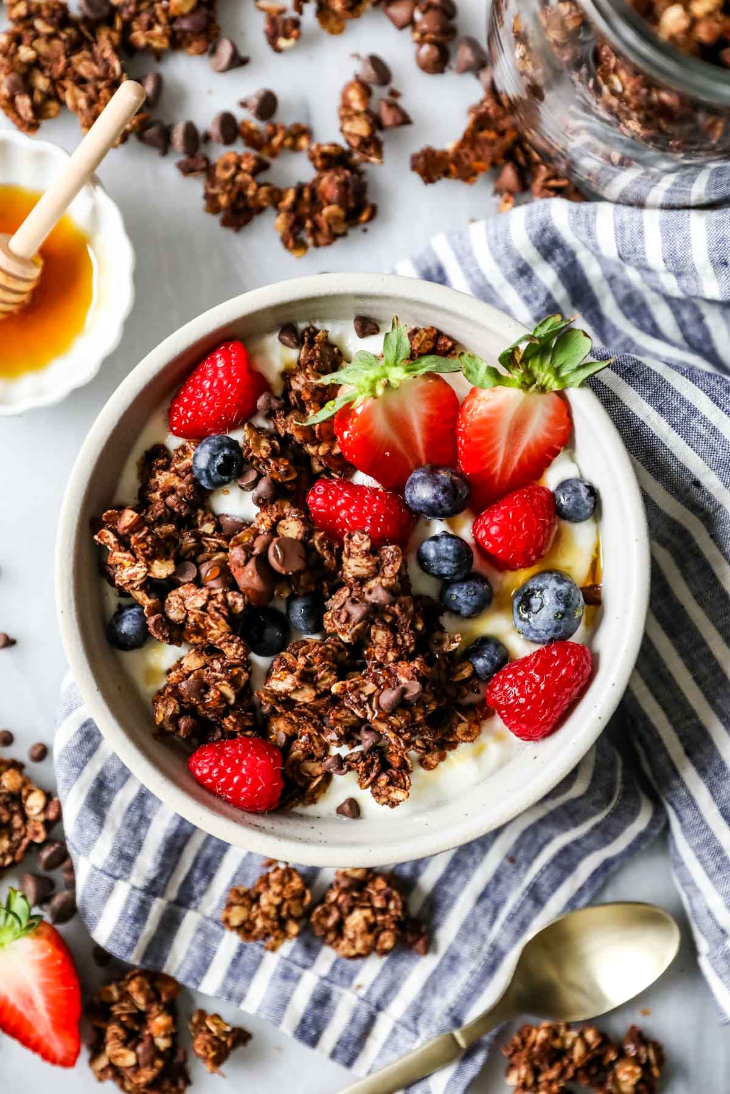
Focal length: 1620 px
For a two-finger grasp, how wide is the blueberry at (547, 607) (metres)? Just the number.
0.018
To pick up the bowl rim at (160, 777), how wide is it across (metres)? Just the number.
0.153
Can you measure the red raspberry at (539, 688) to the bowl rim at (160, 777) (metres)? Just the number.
0.100
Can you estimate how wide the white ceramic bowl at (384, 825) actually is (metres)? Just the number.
0.153
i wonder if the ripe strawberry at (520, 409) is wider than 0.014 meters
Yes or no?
Yes.
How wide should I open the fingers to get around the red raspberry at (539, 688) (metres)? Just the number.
0.018
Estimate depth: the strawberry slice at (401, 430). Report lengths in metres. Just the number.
0.411
